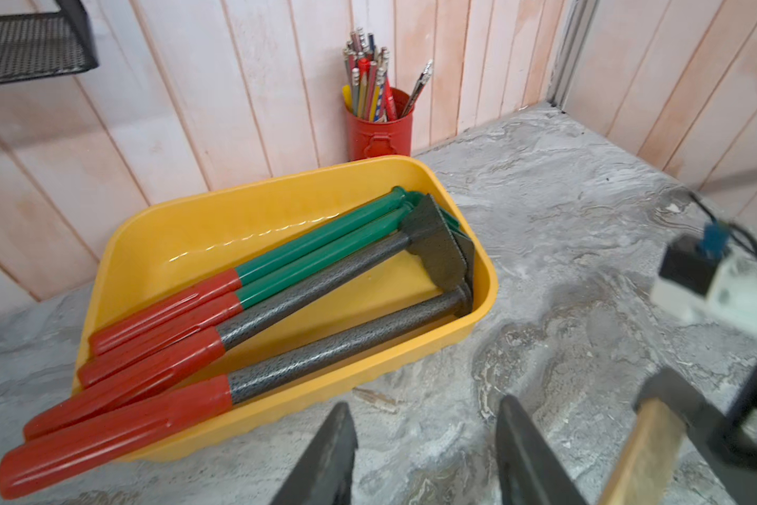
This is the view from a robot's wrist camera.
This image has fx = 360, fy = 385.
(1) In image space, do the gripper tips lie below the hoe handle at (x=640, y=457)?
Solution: No.
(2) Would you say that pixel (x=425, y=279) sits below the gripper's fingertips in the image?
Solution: No.
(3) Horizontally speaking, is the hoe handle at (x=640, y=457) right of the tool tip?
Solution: Yes.
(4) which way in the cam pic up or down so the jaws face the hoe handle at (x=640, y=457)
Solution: Down.
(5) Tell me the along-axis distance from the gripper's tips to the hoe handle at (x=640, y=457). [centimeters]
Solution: 7.9 cm.
